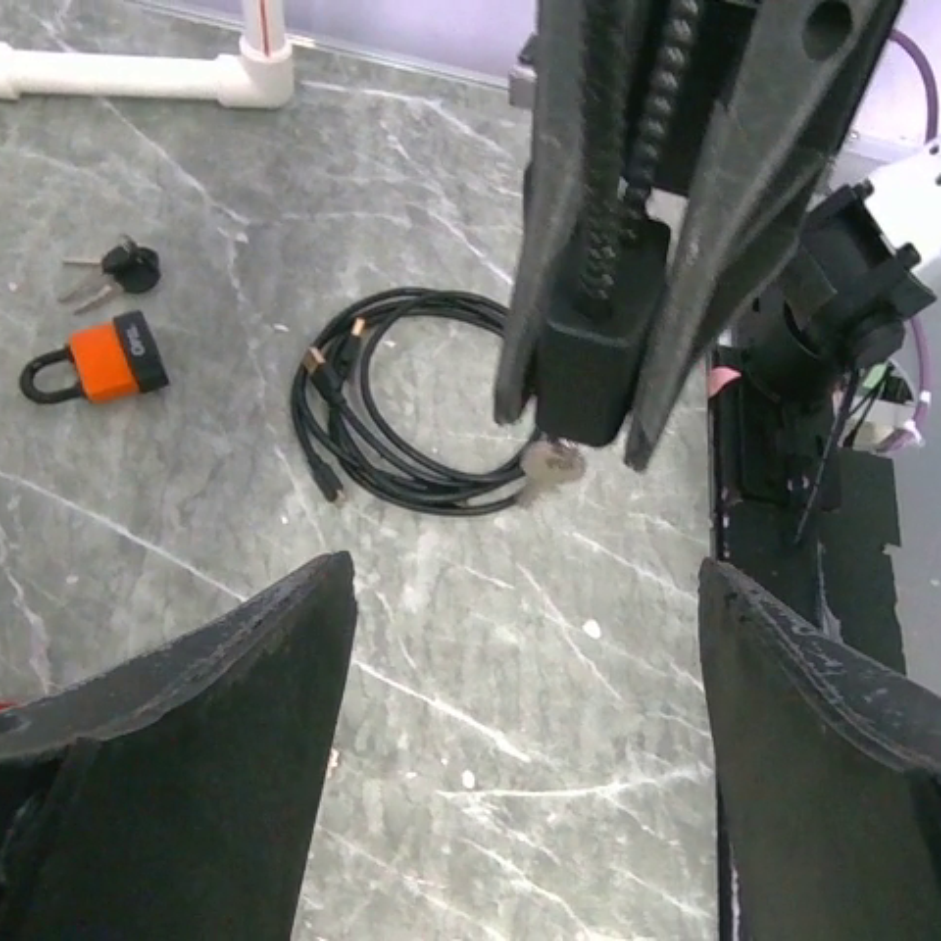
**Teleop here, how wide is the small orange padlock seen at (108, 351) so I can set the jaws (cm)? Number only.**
4.1

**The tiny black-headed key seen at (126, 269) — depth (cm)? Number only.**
50.4

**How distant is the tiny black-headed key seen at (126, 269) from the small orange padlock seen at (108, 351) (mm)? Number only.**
67

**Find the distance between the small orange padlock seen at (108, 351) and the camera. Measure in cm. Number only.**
46.7

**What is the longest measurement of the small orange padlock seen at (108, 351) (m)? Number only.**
0.075

